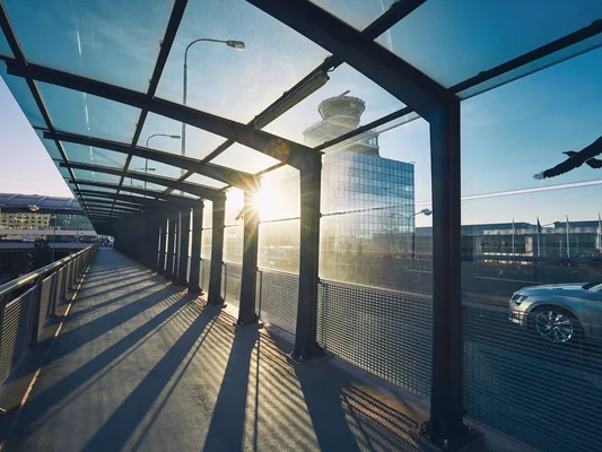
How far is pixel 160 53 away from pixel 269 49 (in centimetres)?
106

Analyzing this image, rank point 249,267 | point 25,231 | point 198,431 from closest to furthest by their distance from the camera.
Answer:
point 198,431
point 249,267
point 25,231

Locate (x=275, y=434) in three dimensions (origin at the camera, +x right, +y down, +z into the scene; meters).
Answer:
(-0.24, 1.91, 2.97)

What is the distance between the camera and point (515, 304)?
643 cm

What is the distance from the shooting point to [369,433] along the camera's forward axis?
303 cm

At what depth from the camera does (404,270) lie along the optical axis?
482 cm

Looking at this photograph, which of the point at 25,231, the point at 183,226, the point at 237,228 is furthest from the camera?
the point at 25,231

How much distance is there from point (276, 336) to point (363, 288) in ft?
8.52

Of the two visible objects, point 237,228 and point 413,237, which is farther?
point 237,228

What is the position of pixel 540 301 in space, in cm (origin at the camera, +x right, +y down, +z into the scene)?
(420, 132, 584)

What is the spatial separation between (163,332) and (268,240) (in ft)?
9.14

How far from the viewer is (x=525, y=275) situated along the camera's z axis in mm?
10693

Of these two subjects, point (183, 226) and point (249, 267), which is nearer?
point (249, 267)

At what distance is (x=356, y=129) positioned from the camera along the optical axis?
4.12 m

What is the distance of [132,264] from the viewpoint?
71.6ft

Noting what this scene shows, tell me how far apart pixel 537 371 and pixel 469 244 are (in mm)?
3820

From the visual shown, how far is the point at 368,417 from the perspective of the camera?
331cm

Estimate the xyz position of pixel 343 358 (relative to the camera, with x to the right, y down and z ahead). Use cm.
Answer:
(59, 184, 453)

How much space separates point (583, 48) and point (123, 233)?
127 ft

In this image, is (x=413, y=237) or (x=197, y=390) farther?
(x=413, y=237)

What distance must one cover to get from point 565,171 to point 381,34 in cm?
248

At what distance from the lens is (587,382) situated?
2.45m

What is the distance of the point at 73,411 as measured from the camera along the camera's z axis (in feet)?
10.4
